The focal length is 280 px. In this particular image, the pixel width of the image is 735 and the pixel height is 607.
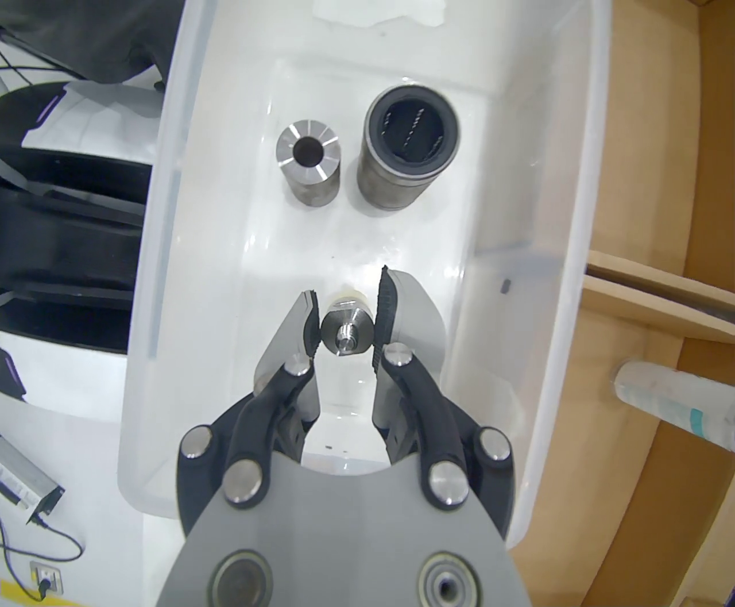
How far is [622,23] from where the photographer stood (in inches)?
8.10

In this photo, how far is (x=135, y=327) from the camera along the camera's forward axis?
0.373 ft

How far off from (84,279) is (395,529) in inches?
26.26

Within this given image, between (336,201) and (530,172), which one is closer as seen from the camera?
(530,172)

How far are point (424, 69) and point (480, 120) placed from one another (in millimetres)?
58

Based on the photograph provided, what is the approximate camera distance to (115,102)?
41.9 cm

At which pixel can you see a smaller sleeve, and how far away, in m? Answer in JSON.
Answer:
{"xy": [307, 165], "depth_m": 0.167}

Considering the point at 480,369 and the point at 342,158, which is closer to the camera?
the point at 480,369

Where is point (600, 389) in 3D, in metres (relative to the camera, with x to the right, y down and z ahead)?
(0.215, 0.083, 0.226)

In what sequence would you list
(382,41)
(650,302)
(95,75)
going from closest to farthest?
(650,302)
(382,41)
(95,75)

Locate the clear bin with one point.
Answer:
(592, 173)

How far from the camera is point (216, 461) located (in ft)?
0.222

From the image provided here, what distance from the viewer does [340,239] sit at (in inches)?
8.38

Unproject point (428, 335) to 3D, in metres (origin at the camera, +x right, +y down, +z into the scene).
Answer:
(0.026, 0.015, 0.102)

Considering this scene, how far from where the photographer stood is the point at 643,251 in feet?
0.719

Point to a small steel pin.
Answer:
[343,334]

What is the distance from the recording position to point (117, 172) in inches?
17.74

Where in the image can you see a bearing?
(409, 153)

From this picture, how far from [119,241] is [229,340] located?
0.464m

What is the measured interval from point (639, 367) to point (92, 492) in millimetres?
1274

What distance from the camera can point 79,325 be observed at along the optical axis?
1.564 feet
